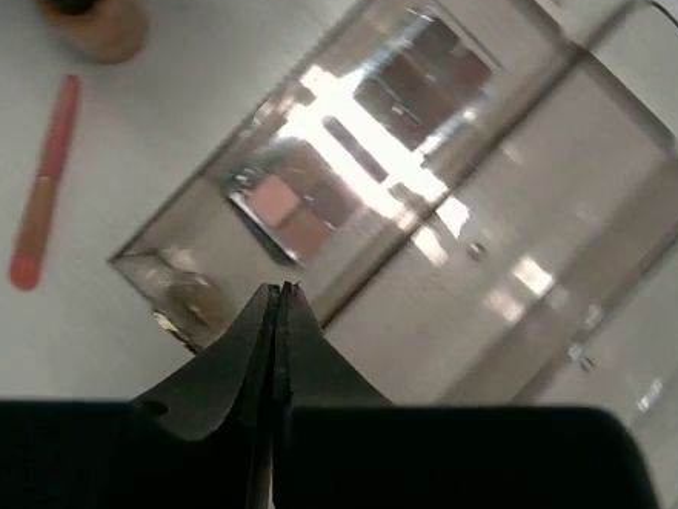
depth of the spot at pixel 657,171

31.1 centimetres

How much distance separates the camera from the spot at pixel 163,146?

29.1 centimetres

What's the straight distance from the tan bottle at 91,8 over to the brown palette at 352,139?

13.1 centimetres

Estimate how far from the lens the tan bottle at 91,8 is.

23.4 centimetres

i need the depth for the brown palette at 352,139

29.7 centimetres

